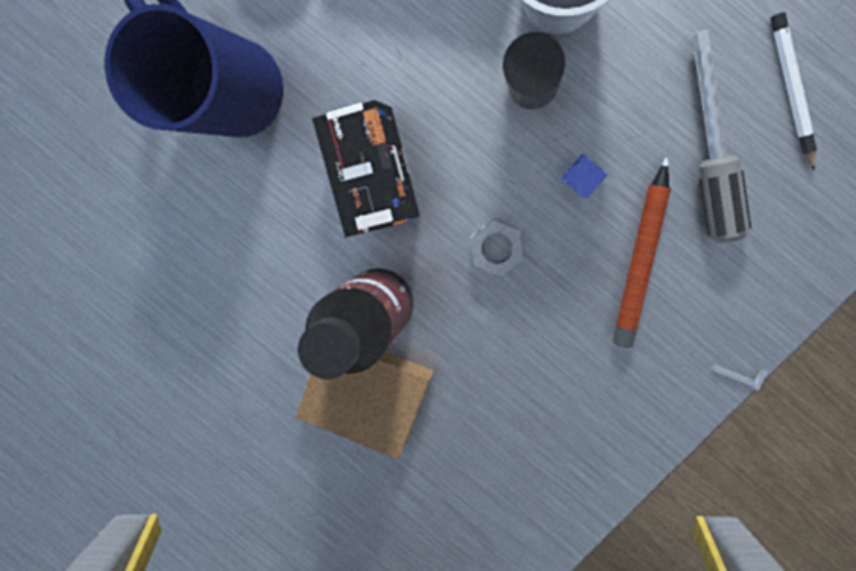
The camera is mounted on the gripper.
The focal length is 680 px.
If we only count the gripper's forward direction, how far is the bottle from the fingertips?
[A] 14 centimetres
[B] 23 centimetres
B
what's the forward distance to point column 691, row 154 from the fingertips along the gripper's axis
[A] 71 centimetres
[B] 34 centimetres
B
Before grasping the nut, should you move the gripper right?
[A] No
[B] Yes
B
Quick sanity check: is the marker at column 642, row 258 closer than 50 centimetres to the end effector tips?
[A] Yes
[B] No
A
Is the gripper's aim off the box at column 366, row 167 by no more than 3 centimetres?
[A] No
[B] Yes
A
